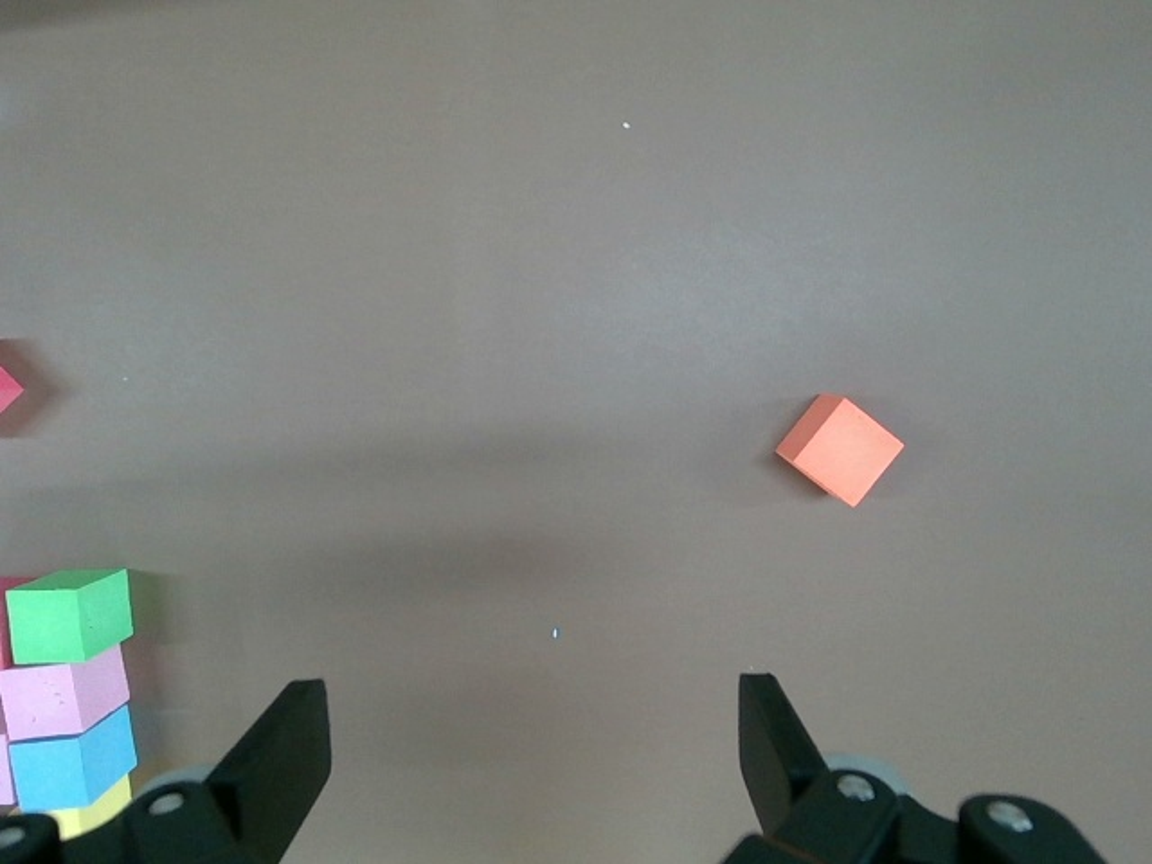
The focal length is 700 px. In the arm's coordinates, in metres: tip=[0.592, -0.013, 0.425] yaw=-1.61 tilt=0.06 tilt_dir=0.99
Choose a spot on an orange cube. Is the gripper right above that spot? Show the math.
Orange cube: at (837, 445)
Going straight down, the gripper lands at: (591, 463)
Error right in the picture ~ 0.189 m
Error up in the picture ~ 0.017 m
Picture right, in the arm's axes = (cos(yaw), sin(yaw)) = (cos(-1.61), sin(-1.61)) = (-0.039, -0.999)
Picture up, in the arm's axes = (-sin(yaw), cos(yaw)) = (0.999, -0.039)
Move = error right * picture right + error up * picture up = 0.189 * (-0.039, -0.999) + 0.017 * (0.999, -0.039) = (0.010, -0.189) m
Target = tip + move = (0.592, -0.013) + (0.010, -0.189) = (0.602, -0.202) m
Length of the move = sqrt(0.010**2 + (-0.189)**2) = 0.189 m
Lined up (within 0.02 m)? 0.189 >= 0.02, so no
